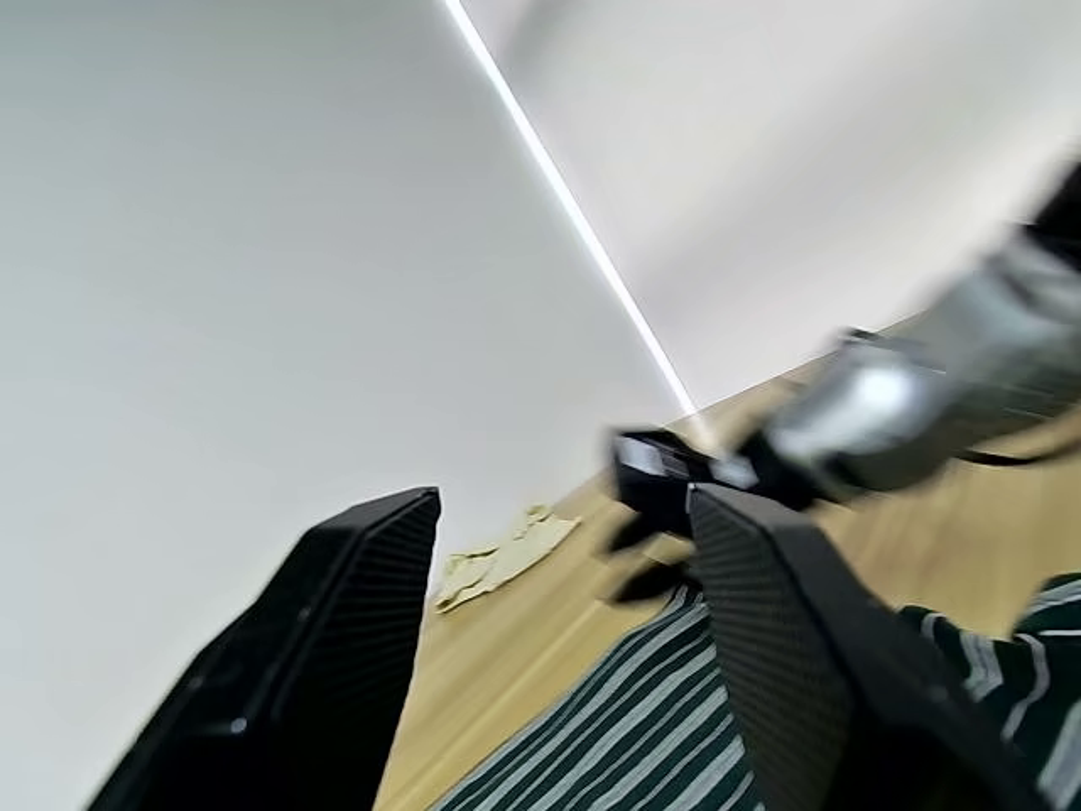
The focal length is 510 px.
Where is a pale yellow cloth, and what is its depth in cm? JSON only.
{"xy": [475, 573], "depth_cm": 70.9}
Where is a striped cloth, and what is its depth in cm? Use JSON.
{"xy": [644, 739], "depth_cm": 28.4}
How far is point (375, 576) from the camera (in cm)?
7.3
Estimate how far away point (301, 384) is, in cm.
65.5
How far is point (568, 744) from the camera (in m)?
0.32
